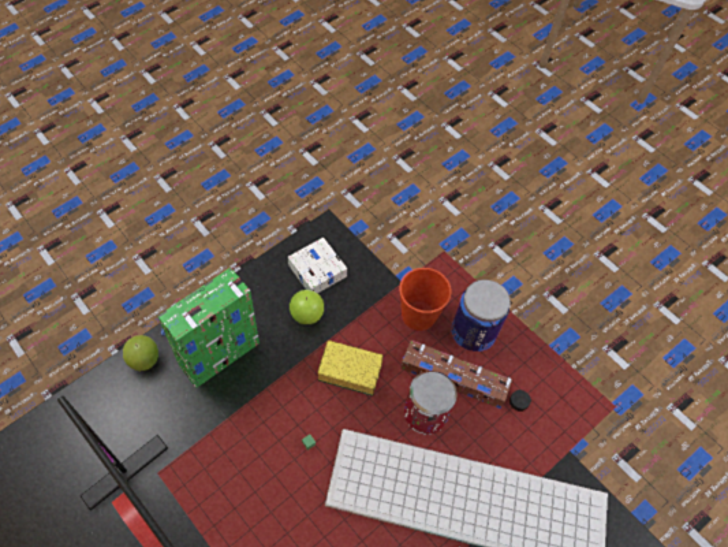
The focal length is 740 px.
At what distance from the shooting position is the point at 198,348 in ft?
3.90

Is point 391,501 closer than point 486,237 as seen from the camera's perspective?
Yes

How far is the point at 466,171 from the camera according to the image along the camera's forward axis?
268.3 cm

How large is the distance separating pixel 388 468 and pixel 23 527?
1.998 ft

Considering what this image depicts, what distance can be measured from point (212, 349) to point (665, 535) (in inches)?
58.72

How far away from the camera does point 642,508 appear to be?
213.1 cm

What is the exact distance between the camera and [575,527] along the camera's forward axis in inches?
47.43

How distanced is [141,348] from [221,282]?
8.72 inches

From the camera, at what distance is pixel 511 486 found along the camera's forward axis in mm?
1230

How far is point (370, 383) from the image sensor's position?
1278mm

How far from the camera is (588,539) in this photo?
1.20m

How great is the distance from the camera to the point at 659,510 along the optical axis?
2131 millimetres

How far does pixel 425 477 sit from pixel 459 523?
8.5 cm

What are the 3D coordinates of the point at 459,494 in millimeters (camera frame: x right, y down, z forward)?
(152, 356, 1215)

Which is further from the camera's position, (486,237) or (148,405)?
(486,237)

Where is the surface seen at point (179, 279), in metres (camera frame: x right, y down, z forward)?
(-0.614, 0.021, 2.407)
